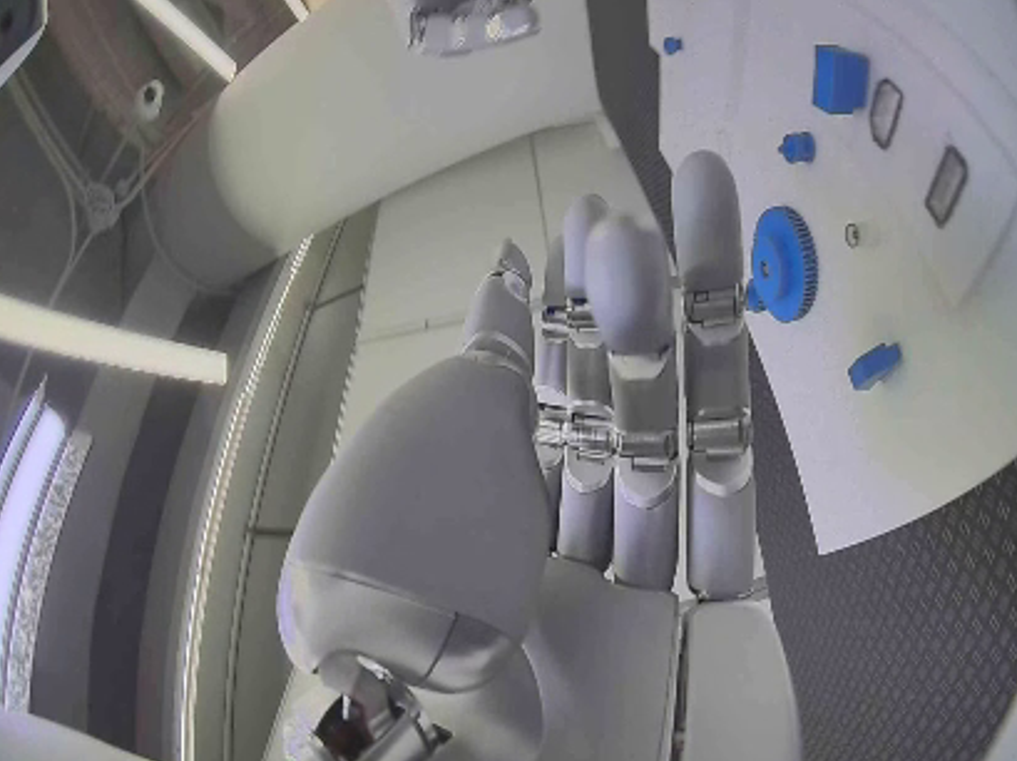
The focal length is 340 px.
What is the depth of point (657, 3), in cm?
21.4
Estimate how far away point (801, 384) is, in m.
0.169
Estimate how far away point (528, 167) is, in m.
1.353
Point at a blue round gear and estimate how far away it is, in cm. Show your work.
Location: (782, 249)
Edges: (784, 207), (784, 322)
Size in pixels = 322 - 207 = 115 px
True size ≈ 5.6 cm
Depth = focal length * true size / size in pixels = 340 * 5.6 / 115 = 16.6 cm
